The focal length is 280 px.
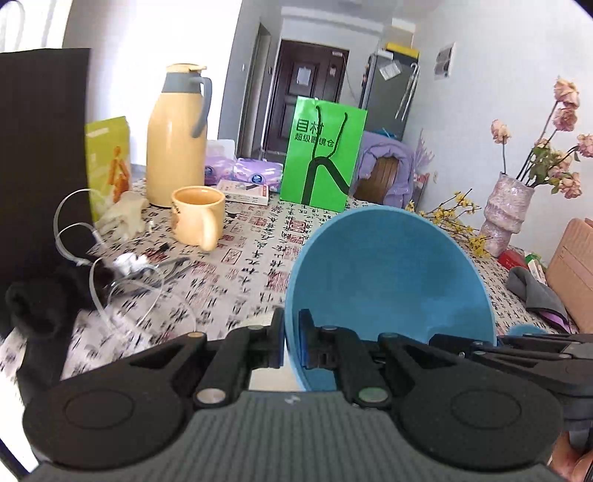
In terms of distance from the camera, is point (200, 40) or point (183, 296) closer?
point (183, 296)

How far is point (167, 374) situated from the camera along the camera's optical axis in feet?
0.207

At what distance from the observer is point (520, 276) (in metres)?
0.492

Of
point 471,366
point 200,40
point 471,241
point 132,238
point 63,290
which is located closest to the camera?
point 471,366

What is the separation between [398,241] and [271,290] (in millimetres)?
231

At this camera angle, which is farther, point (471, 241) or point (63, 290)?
point (471, 241)

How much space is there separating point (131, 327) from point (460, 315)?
1.060 ft

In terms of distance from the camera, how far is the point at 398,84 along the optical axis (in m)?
2.525

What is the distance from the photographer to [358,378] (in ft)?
0.217

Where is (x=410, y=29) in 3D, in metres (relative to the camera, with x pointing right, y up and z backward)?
(1.545, 2.877, -2.568)

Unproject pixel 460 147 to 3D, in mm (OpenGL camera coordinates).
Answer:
(1121, 672, -1530)

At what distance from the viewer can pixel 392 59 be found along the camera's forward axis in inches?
94.32

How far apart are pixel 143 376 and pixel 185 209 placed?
0.382 m

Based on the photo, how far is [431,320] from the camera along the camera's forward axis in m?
0.186

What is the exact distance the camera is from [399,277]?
0.642 feet

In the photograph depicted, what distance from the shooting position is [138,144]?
8.748 ft

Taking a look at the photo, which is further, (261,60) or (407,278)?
(261,60)

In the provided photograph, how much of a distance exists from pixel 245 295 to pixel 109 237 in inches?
10.65

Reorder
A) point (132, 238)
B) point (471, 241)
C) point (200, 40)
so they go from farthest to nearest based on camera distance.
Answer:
1. point (200, 40)
2. point (471, 241)
3. point (132, 238)

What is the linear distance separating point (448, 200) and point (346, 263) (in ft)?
5.875

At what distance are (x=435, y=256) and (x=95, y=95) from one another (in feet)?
12.551

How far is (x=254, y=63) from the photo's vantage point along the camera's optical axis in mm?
3281

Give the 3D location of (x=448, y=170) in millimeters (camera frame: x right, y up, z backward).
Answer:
(1087, 537, -1680)
